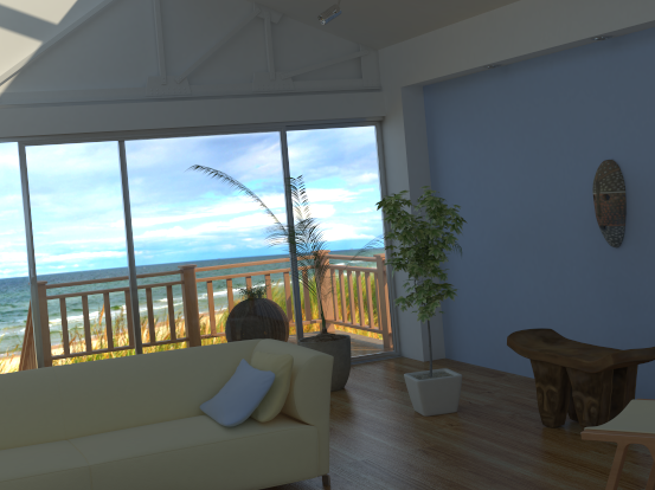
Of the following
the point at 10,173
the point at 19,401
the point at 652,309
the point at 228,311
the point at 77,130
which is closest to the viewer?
the point at 19,401

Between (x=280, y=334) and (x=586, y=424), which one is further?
(x=280, y=334)

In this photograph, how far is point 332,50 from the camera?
27.9 feet

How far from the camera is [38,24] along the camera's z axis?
24.9 ft

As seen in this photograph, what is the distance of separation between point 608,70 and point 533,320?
1.89 meters

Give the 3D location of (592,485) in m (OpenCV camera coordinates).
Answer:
(1.20, 1.09, 4.81)

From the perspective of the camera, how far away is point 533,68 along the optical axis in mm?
6985

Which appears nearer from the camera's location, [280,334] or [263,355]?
[263,355]

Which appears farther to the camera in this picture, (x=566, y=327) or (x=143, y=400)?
(x=566, y=327)

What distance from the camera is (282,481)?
501cm

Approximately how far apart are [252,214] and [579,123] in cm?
278

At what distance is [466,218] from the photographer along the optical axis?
26.2 feet

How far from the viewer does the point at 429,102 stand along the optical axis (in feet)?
27.3

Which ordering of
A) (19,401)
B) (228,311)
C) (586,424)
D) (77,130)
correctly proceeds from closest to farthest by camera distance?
(19,401) → (586,424) → (77,130) → (228,311)

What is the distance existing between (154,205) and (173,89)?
892 mm

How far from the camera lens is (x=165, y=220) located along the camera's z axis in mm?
7966

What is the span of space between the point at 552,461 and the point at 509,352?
2384mm

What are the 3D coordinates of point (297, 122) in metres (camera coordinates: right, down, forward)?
(-0.24, -0.98, 8.34)

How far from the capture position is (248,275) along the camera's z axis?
8231 mm

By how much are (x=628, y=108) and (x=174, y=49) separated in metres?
3.54

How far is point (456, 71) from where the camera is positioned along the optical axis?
751cm

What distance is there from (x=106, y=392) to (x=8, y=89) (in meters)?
3.10

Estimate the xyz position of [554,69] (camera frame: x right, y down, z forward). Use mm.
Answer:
(1479, -1143, 6770)
